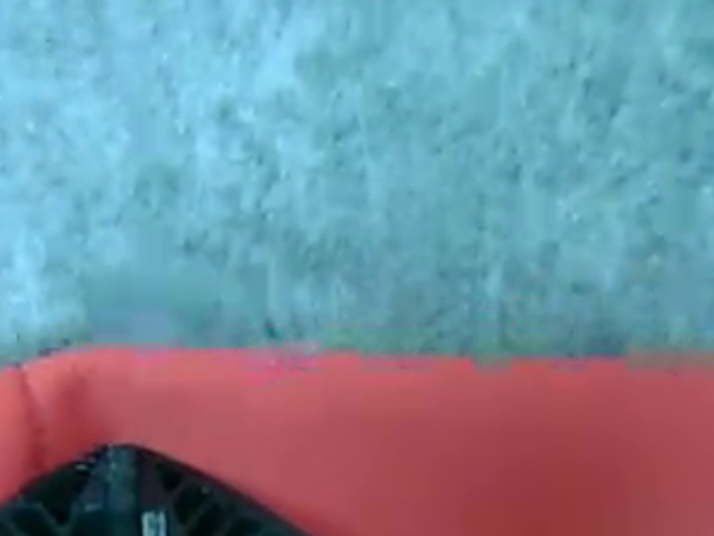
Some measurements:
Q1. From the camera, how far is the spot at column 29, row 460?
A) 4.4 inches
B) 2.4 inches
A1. A)

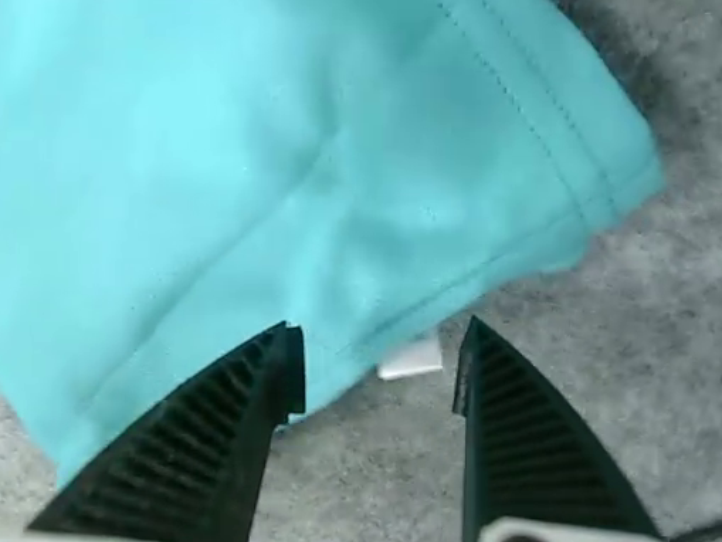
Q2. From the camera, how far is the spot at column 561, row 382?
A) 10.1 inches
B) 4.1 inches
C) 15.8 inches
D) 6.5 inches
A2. D)

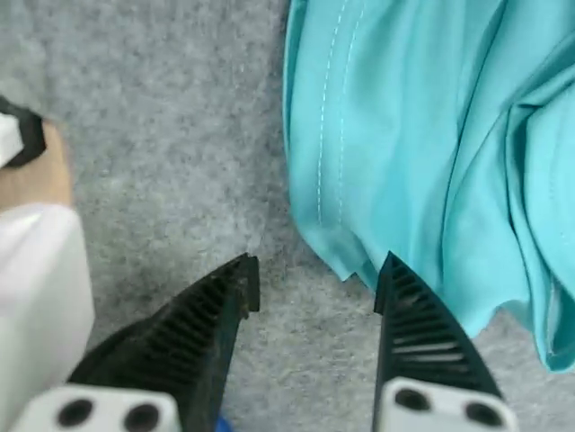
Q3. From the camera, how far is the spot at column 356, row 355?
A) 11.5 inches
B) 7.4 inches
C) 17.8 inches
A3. B)

